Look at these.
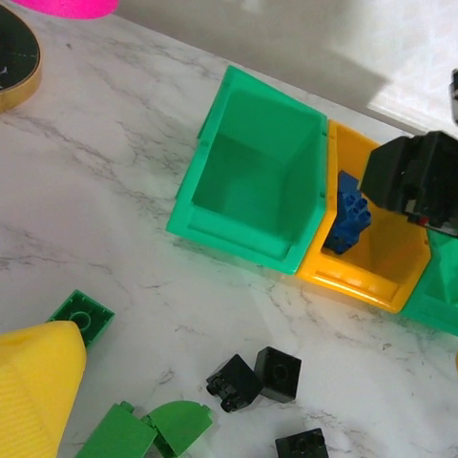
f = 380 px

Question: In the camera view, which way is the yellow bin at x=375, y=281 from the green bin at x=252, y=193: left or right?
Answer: right

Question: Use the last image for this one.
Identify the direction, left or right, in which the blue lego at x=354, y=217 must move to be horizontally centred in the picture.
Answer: left

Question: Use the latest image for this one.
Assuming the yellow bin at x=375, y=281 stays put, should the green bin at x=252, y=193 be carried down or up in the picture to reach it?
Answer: down

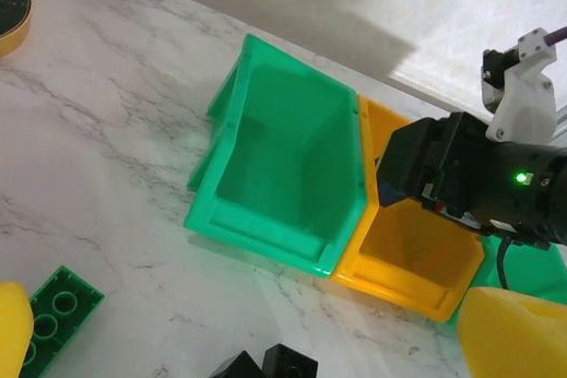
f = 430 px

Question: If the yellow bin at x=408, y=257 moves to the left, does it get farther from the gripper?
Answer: no

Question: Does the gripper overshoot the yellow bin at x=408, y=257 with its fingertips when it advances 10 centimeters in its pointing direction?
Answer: no

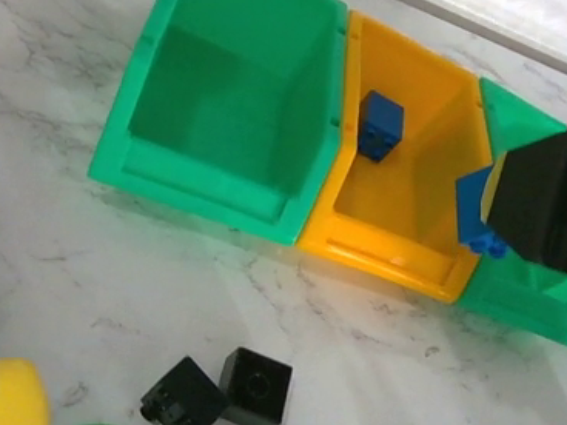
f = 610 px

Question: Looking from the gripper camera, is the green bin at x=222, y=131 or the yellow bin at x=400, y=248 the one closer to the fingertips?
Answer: the yellow bin

